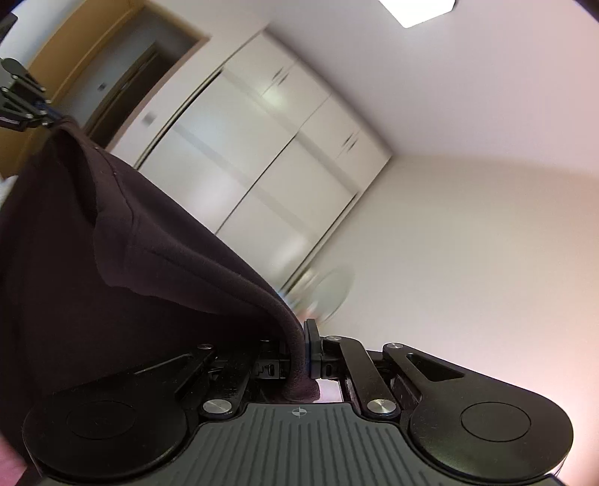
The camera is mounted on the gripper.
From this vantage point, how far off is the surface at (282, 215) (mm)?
2636 millimeters
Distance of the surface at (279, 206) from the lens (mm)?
2595 millimeters
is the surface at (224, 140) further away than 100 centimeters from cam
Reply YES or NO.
YES
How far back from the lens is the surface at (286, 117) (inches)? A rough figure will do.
93 inches
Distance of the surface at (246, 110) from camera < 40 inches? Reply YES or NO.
NO
